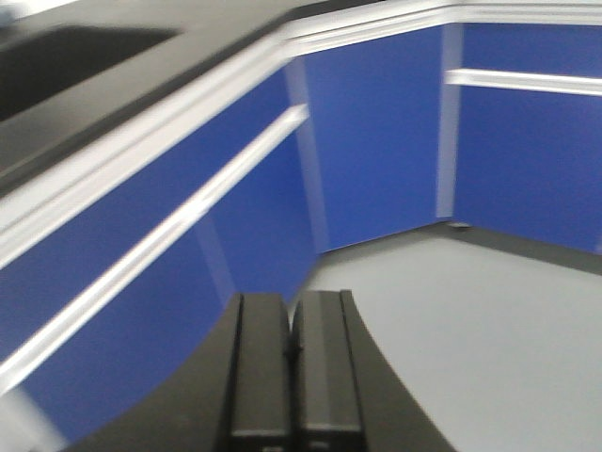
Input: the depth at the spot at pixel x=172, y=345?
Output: About 30.1 in from the camera.
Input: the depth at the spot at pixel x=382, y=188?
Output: About 48.7 in from the camera.
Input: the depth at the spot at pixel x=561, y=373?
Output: About 39.9 in from the camera.
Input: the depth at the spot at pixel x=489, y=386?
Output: About 40.9 in from the camera.
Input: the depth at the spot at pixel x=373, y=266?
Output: About 52.9 in from the camera.
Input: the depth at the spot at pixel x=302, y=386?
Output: About 3.3 in from the camera.
